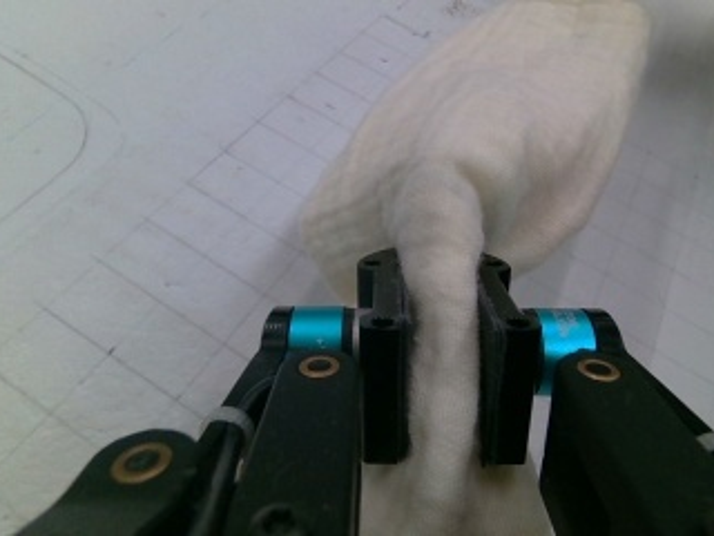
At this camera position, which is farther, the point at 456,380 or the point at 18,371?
the point at 18,371

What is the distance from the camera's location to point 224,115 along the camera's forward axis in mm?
190

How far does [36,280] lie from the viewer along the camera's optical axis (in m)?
0.146

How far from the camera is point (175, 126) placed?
184 millimetres

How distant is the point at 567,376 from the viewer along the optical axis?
6.6cm

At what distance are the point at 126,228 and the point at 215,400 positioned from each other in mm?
65

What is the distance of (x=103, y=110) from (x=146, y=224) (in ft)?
0.181

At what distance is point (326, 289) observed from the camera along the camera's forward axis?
0.516 feet

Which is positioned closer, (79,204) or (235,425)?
(235,425)

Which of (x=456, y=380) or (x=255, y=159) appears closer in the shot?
(x=456, y=380)

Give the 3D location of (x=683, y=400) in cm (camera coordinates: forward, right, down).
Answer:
(15.6, 11.0, 4.5)

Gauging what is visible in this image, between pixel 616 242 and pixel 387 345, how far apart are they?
150mm

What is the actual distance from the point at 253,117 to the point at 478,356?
0.473 feet

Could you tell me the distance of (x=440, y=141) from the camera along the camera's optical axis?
0.339 ft

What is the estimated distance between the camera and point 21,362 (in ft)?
0.439

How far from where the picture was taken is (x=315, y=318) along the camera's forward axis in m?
0.084

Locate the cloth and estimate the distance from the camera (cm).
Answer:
(489, 144), 10.6 cm

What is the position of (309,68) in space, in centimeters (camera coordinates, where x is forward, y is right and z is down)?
(21.2, -2.1, -8.7)
